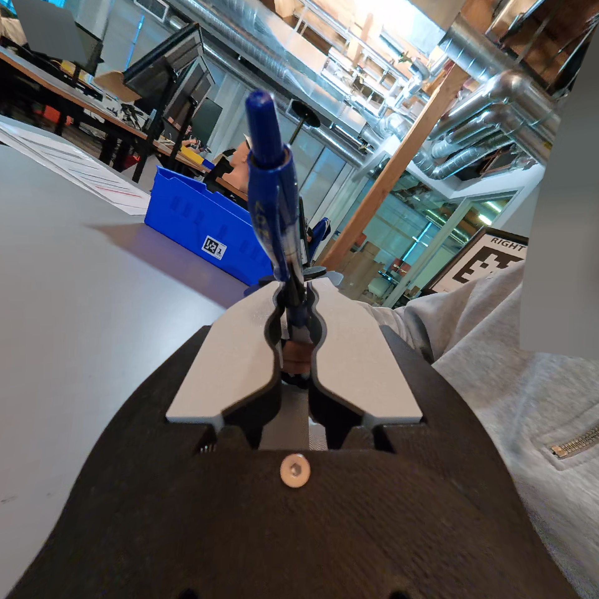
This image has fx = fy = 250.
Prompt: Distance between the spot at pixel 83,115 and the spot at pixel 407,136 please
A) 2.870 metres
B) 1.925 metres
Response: A

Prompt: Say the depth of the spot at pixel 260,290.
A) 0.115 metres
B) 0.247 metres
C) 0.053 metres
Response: A

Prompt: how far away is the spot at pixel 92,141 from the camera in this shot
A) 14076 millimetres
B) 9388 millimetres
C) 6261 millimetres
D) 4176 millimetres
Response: D

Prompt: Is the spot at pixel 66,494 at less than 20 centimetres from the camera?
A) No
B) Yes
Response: B

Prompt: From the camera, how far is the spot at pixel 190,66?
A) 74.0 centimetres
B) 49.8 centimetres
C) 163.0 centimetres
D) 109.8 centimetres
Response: D

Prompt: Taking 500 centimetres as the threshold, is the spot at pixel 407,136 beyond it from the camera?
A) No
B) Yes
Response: A

